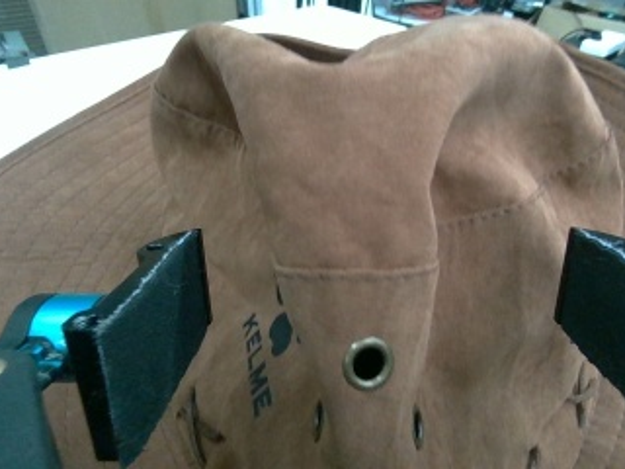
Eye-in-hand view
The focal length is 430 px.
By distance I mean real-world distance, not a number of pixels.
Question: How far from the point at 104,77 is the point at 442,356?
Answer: 41.8 cm

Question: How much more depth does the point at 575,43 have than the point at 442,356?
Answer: 127.4 cm

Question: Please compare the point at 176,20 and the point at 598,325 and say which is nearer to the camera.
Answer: The point at 598,325

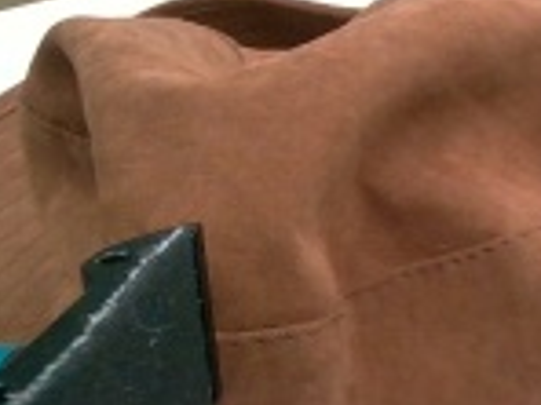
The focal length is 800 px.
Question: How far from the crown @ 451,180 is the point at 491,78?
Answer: 2.1 cm

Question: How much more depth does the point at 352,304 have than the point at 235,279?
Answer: 2.4 cm

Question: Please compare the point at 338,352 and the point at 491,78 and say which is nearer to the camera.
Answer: The point at 338,352

